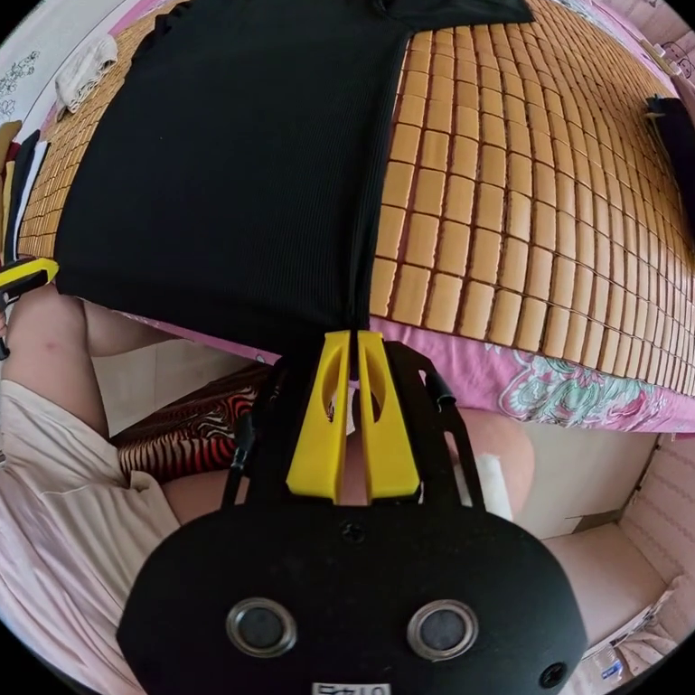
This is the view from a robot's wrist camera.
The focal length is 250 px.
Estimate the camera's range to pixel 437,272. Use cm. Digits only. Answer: 14.6
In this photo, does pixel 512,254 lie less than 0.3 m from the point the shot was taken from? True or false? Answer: true
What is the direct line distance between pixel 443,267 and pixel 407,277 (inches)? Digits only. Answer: 1.0
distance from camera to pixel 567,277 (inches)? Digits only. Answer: 5.3
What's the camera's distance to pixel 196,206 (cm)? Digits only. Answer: 15.2
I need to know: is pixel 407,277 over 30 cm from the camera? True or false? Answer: false
